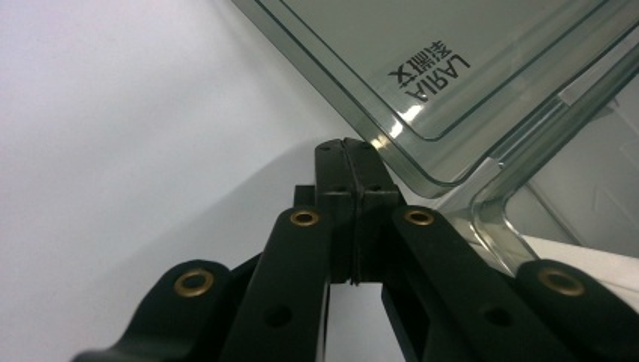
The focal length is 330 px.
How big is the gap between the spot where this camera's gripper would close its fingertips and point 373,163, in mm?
18

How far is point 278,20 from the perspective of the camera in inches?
4.73

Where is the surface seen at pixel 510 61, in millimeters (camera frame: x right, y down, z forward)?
(82, -52, 139)

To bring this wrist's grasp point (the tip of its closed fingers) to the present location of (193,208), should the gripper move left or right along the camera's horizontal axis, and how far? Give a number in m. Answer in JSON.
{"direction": "left", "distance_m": 0.049}

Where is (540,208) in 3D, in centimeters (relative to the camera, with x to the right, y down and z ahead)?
(8.5, 1.1, 12.5)

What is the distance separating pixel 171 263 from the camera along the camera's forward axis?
97 millimetres

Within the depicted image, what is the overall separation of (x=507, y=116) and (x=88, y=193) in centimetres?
15.2

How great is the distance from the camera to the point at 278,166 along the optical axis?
0.11 metres

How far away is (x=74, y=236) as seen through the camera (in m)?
0.09

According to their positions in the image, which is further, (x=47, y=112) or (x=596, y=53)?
(x=596, y=53)

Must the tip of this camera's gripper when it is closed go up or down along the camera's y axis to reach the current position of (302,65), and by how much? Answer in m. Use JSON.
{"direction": "up", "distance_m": 0.044}

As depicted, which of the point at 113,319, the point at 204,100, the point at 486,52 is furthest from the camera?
the point at 486,52

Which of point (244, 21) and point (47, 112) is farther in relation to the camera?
point (244, 21)

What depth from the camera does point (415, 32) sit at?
0.13m

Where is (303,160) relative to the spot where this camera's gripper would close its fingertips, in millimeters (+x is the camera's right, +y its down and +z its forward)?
(-15, -9, 2)

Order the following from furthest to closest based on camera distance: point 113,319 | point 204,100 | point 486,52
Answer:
point 486,52, point 204,100, point 113,319

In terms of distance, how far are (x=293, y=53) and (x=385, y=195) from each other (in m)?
0.07

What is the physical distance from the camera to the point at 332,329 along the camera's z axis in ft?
0.33

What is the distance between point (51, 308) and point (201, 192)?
50 millimetres

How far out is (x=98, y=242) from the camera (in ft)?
0.31

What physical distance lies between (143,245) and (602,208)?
0.17 meters

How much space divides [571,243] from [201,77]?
15.1 centimetres

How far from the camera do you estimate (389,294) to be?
3.28 inches

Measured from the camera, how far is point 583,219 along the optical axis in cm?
12.8

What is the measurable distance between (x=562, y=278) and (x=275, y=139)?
8.7 cm

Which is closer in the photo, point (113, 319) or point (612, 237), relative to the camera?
point (113, 319)

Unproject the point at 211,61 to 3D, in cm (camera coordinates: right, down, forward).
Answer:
(-3.8, -4.3, 11.6)
